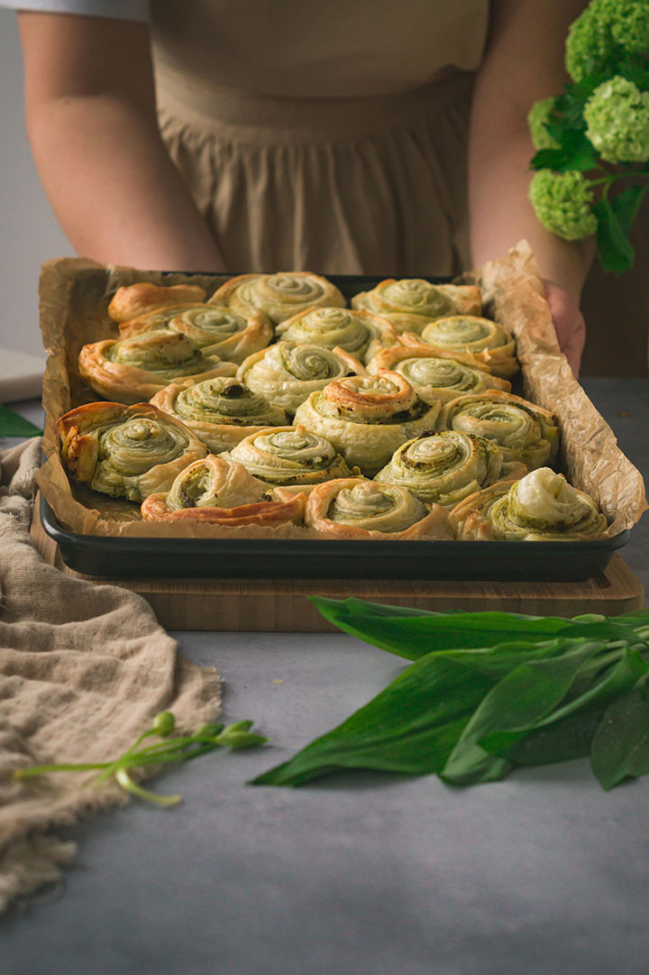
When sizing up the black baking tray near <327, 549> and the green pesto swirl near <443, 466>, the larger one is the black baking tray.
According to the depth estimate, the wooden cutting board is 0.797 meters from the camera.
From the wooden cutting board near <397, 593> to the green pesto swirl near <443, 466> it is 0.128 meters.
